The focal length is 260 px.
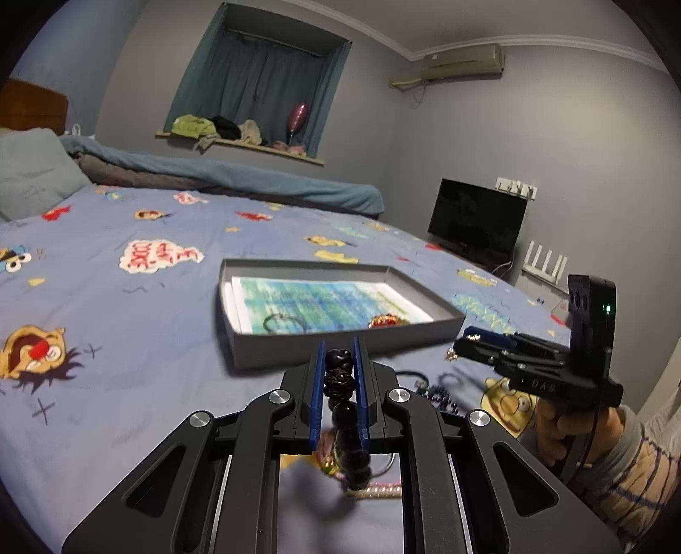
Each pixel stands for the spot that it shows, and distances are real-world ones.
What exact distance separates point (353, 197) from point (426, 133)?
141.3cm

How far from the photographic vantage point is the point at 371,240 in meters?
0.866

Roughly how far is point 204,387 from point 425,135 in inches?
102.60

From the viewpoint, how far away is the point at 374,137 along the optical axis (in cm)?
249.8

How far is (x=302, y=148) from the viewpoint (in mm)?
2377

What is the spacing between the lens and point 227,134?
1.942 m

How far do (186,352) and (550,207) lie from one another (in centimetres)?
185.9

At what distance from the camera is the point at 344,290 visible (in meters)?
0.416

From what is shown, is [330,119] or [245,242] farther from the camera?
[330,119]

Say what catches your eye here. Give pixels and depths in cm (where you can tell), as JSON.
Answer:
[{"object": "dark wooden bead bracelet", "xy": [340, 383]}, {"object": "TV", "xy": [476, 222], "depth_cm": 155.3}]

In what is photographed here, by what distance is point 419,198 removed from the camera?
2.209 metres

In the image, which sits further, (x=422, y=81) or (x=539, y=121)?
(x=422, y=81)

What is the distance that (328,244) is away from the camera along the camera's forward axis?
684 millimetres

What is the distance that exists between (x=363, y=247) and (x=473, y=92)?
208.6 cm

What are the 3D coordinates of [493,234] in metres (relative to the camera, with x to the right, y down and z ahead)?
(0.970, -0.298, 1.444)

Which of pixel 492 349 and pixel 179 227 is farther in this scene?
pixel 179 227

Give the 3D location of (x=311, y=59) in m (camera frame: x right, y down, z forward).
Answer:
(-0.347, -2.641, 2.277)

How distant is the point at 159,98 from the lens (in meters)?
1.393
